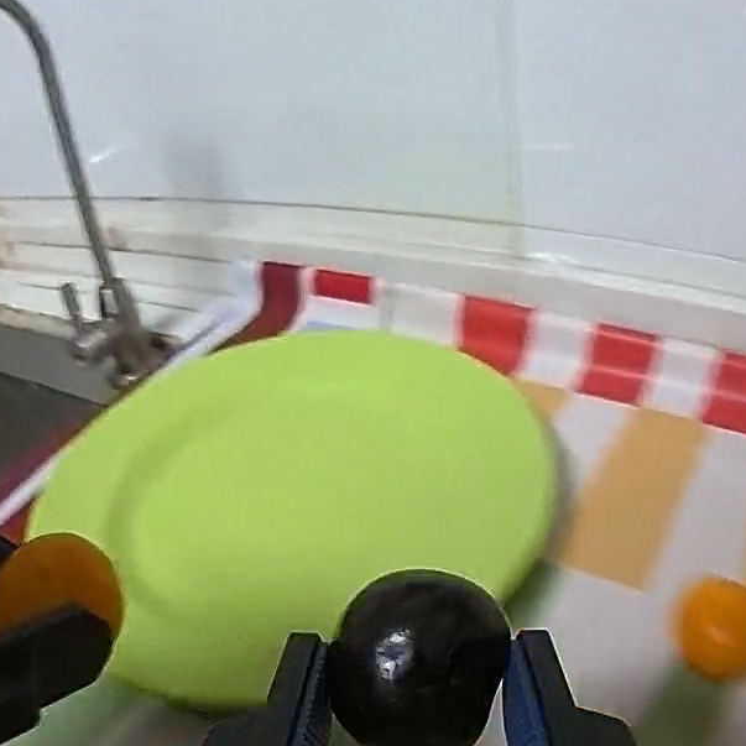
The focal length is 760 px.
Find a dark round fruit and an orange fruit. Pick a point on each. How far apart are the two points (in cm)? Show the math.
Dark round fruit: pixel (416, 661), depth ~ 10.8 cm
Orange fruit: pixel (725, 627), depth ~ 22.1 cm
Offset across the image ~ 10.0 cm
Depth offset = 22.1 - 10.8 = 11.3 cm
Distance = sqrt(offset across the image**2 + depth offset**2) = sqrt(10.0**2 + 11.3**2) = 15.1 cm
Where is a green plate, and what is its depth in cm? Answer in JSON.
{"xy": [271, 476], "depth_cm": 33.0}
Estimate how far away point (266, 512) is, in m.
0.313
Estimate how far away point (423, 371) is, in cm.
36.1
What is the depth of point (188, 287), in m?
0.499
